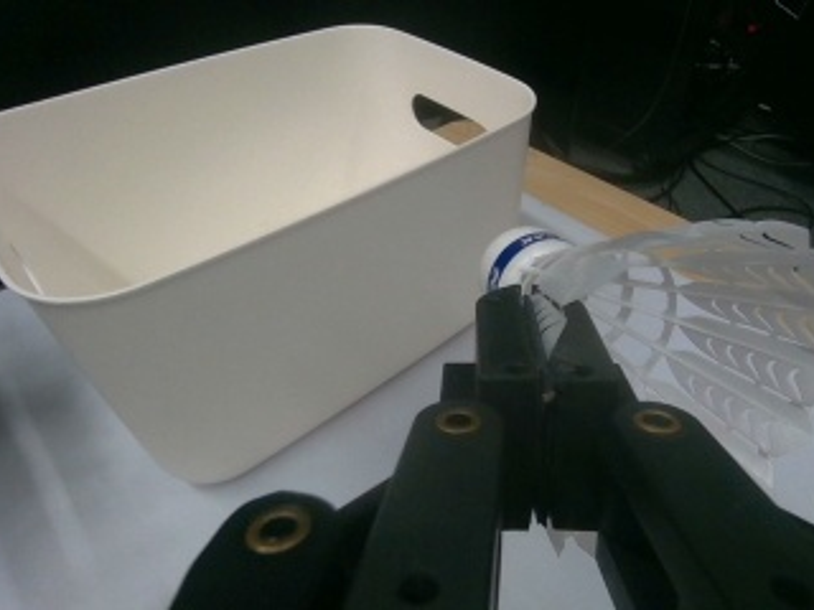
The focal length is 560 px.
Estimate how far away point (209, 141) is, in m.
0.358
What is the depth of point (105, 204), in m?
0.332
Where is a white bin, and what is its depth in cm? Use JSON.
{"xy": [232, 222], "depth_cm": 39.7}
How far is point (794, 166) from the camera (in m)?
1.740
